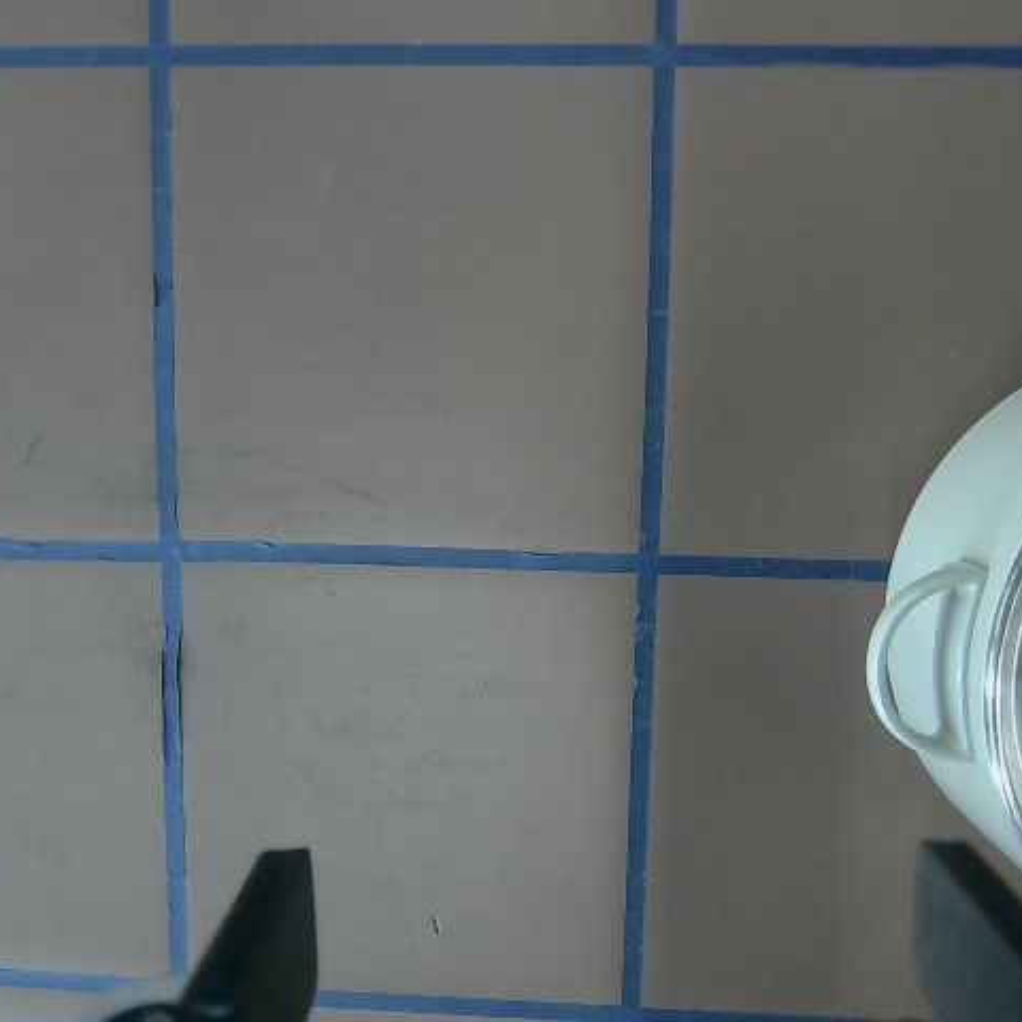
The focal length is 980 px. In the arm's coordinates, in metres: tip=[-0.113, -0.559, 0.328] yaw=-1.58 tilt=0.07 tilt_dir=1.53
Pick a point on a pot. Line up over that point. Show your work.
Pot: at (971, 686)
Going straight down, the gripper lands at: (600, 563)
Offset right in the picture ~ 0.130 m
Offset up in the picture ~ -0.024 m
Picture right, in the arm's axes = (cos(yaw), sin(yaw)) = (cos(-1.58), sin(-1.58)) = (-0.009, -1.000)
Picture up, in the arm's axes = (-sin(yaw), cos(yaw)) = (1.000, -0.009)
Move = offset right * picture right + offset up * picture up = 0.130 * (-0.009, -1.000) + (-0.024) * (1.000, -0.009) = (-0.025, -0.130) m
Goal = tip + move = (-0.113, -0.559) + (-0.025, -0.130) = (-0.138, -0.689) m
Distance to move = sqrt((-0.025)**2 + (-0.130)**2) = 0.132 m
Lined up already (within 0.02 m)? 0.132 >= 0.02, so no
